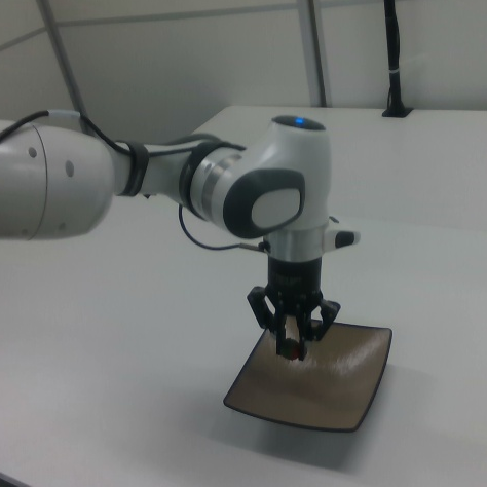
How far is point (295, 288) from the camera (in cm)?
83.6
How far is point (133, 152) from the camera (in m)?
0.722
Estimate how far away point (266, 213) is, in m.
0.720
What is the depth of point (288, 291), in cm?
84.0
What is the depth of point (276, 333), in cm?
91.0
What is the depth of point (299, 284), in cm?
83.4
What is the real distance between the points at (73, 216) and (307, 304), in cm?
39.5
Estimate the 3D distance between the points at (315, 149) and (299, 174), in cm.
3.7
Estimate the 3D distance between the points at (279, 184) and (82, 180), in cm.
23.7
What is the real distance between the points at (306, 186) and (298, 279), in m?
0.137
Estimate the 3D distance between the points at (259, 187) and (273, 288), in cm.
19.4
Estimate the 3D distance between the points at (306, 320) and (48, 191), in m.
0.454
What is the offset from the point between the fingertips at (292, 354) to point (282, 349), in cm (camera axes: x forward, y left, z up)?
-0.2, 1.5, 0.8
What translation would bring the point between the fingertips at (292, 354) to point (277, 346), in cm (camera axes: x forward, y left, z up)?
-1.1, 2.2, 1.4
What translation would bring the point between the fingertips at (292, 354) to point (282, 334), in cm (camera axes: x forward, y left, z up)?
-1.3, 1.6, 3.3
